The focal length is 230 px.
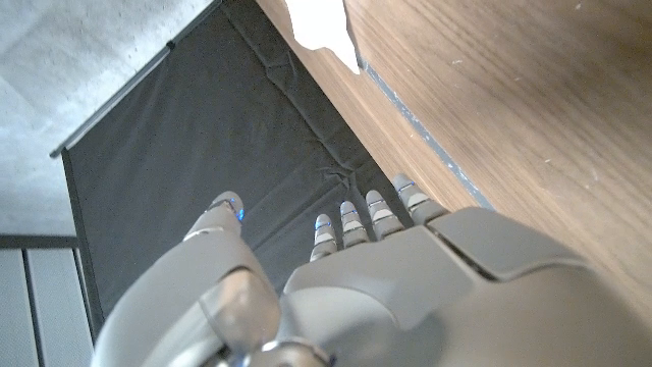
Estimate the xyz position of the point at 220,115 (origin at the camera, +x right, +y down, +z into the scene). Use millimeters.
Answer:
(-303, -205, 685)

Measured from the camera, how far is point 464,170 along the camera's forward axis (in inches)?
9.08

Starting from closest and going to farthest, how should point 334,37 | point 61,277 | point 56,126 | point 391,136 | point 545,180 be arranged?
1. point 545,180
2. point 334,37
3. point 391,136
4. point 56,126
5. point 61,277

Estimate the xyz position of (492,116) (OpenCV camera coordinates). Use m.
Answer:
(0.122, -0.048, 0.161)

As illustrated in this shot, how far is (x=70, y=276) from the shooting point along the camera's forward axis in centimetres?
123.1

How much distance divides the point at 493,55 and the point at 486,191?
124mm

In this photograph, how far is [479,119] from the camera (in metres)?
0.173

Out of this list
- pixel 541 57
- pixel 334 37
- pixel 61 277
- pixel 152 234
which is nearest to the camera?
pixel 541 57

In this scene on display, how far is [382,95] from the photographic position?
0.979 ft

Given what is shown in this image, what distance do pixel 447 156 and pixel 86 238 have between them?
1.007 metres

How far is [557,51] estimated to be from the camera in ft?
0.349

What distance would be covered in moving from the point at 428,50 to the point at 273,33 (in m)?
0.673

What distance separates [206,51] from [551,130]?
3.010 ft

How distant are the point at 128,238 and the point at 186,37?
2.163 ft

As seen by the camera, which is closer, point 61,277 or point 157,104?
point 157,104

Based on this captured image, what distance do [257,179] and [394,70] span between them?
1.463ft

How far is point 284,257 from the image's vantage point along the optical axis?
52.9cm

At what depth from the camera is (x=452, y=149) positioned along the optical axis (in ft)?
0.744

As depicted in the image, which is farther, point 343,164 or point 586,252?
point 343,164

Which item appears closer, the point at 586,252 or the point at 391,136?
the point at 586,252

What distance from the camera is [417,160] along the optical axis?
0.318 metres

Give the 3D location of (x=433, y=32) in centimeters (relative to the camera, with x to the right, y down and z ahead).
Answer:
(8.2, -10.5, 16.5)

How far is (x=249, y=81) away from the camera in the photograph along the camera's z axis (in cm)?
68.7
